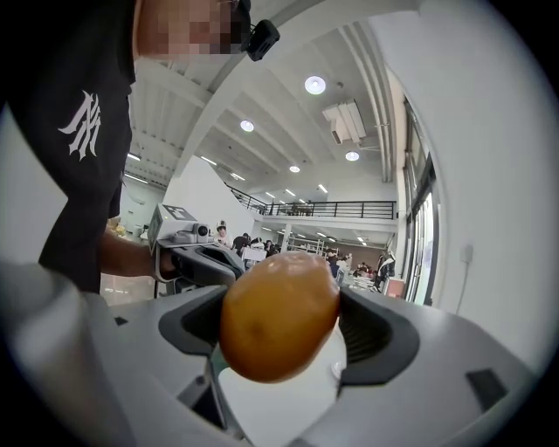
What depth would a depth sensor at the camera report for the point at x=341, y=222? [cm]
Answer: 524 cm
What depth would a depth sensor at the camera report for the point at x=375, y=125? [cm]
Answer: 322 cm
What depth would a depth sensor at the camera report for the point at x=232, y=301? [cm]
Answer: 8 cm
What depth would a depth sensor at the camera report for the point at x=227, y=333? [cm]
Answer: 7 cm
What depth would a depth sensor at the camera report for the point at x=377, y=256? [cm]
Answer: 567 cm
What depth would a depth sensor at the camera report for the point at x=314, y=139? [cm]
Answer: 461 cm
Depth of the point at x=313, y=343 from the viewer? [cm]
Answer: 7 cm
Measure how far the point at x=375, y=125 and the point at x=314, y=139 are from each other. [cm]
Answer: 229 cm
